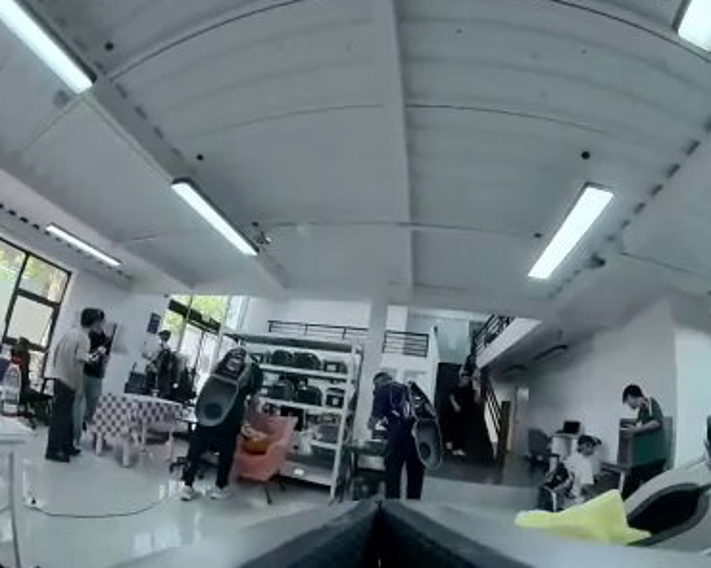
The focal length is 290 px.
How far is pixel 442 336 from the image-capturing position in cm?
502.2

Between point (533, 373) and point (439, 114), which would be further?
point (533, 373)

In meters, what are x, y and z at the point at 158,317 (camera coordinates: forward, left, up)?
(4.549, 3.425, -0.431)

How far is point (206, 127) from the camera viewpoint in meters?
2.006

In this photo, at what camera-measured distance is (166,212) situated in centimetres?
291.3

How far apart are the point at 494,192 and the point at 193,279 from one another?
13.897 feet

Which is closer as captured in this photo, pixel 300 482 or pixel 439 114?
pixel 439 114

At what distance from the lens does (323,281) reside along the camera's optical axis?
162.48 inches

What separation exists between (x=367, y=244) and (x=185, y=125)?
197.6cm

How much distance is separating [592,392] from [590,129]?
12.936 ft

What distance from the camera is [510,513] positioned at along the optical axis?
2292 millimetres

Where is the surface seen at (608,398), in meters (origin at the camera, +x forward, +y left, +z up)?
(3.045, -3.621, -1.421)

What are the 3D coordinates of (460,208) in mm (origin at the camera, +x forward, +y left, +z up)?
(2426, -873, 671)

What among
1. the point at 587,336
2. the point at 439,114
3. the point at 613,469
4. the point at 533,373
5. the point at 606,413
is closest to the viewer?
the point at 439,114

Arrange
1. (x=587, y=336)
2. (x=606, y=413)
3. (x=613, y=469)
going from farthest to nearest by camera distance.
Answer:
(x=587, y=336) > (x=606, y=413) > (x=613, y=469)

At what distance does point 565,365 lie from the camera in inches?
169.27

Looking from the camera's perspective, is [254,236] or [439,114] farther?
[254,236]

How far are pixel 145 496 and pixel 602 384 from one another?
224.69 inches

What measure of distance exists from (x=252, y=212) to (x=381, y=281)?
71.96 inches

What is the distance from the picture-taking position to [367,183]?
2380mm

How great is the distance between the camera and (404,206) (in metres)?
2.288

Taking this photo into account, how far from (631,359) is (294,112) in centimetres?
456.9

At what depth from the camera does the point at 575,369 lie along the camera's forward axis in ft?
13.180
